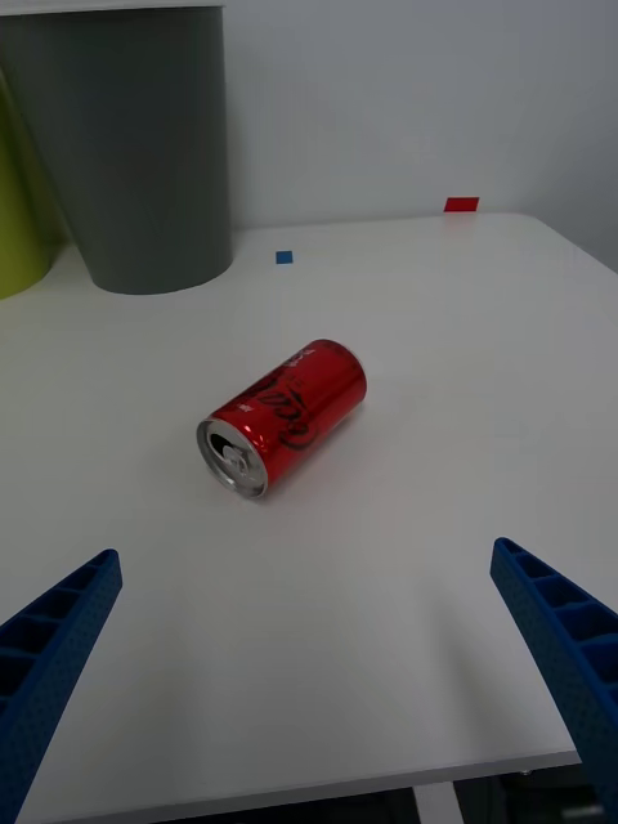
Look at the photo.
To get the red can at x=251, y=442 over to the gray bin at x=131, y=135, would it have to move closer to the camera or farther from the camera?
Farther
Would the gray bin at x=131, y=135 need to be nudged right or left to be horizontally centred in the image?
Right
Down or up in the picture: which way must the gray bin at x=131, y=135 go to end up at the red can at x=251, y=442?
Down
To reach the red can at x=251, y=442, which way would the gray bin at x=131, y=135 need to slide across the image, right or left?
Right
Is the red can at x=251, y=442 narrower than a width of 3 cm? (Y/N)
N
